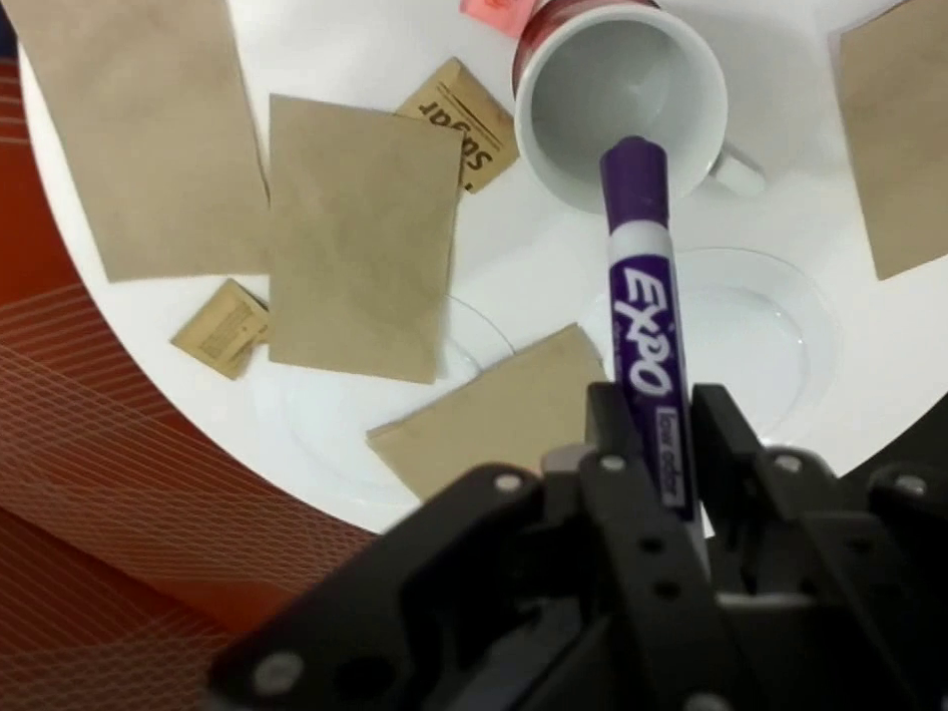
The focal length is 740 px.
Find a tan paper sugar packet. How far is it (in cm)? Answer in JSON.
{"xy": [475, 130], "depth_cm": 40.4}
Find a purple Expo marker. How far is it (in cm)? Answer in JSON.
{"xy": [641, 289], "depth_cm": 16.9}
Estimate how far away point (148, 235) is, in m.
0.435
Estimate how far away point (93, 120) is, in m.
0.400
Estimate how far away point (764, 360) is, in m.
0.491
